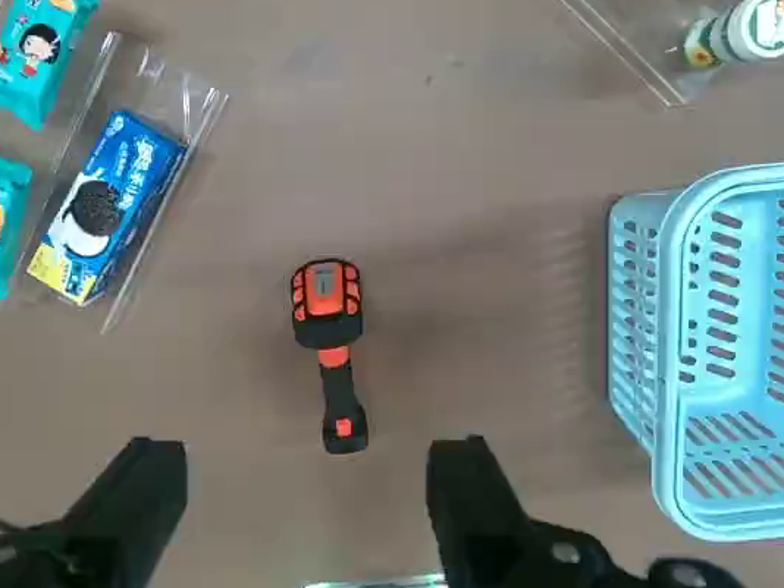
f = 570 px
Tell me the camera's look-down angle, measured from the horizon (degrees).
74°.

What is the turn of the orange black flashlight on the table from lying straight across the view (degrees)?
89°.

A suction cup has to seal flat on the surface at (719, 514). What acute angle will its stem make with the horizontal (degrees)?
12°.

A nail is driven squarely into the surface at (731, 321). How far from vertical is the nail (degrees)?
5°.

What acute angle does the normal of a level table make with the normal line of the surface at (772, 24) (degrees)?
3°.

